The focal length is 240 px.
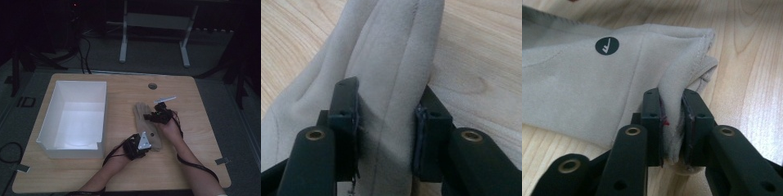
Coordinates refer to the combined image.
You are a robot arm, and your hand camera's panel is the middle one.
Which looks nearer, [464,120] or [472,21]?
[464,120]

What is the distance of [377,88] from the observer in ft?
0.286

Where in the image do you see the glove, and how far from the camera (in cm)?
[393, 39], 8.7 cm

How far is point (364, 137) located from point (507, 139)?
75 millimetres

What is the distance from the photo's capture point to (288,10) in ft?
0.548

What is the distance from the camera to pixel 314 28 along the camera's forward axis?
0.519 ft

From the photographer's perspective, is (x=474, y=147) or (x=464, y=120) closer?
(x=474, y=147)

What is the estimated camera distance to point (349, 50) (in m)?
0.125

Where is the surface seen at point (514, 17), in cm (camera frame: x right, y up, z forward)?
(7.1, 4.8, 14.9)

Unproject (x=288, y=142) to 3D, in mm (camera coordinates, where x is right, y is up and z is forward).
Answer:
(-50, -22, 111)

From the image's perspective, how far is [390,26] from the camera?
3.47 inches

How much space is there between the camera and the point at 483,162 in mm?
63

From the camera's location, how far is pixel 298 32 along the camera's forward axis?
15.8 cm

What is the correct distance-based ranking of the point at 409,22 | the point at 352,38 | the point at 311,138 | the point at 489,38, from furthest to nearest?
the point at 489,38 → the point at 352,38 → the point at 409,22 → the point at 311,138

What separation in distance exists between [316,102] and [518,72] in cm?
10.8

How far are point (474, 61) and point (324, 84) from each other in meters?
0.084

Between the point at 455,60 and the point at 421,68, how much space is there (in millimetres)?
60

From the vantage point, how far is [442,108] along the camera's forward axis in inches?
3.24
